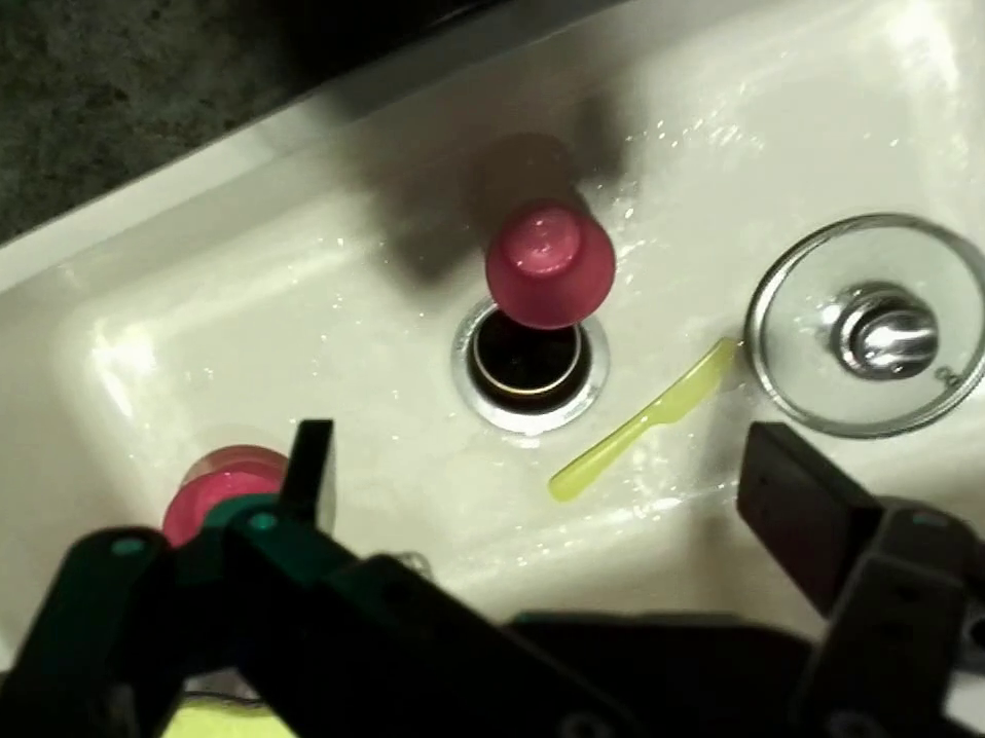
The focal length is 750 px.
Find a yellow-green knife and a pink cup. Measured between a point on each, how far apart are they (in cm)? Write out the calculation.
Yellow-green knife: at (643, 420), depth ≈ 54.6 cm
Pink cup: at (548, 265), depth ≈ 43.2 cm
Offset across the image ≈ 13.3 cm
Depth offset = 54.6 - 43.2 = 11.4 cm
Distance = √(offset across the image² + depth offset²) = √(13.3² + 11.4²) = 17.5 cm
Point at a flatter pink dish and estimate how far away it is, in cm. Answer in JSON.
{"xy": [221, 492], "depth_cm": 58.3}
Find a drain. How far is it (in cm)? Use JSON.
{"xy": [530, 370], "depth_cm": 55.1}
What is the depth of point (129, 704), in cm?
8.5
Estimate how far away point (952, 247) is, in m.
0.474
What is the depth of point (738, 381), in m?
0.528
